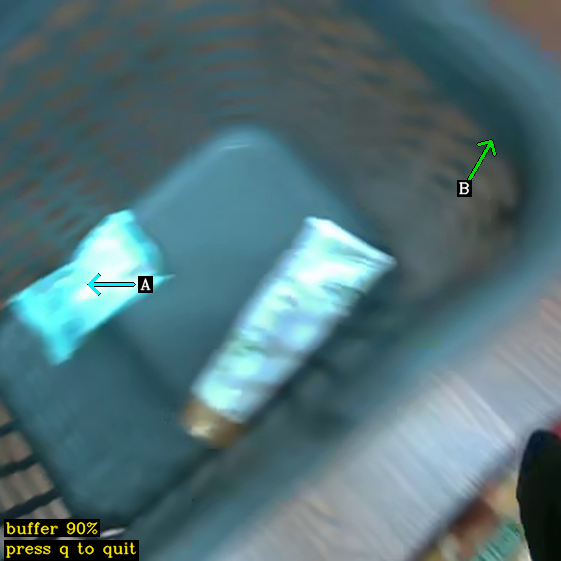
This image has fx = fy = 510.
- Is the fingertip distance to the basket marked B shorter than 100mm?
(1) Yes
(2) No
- 2
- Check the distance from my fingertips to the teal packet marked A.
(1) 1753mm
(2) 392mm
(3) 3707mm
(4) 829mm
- 2
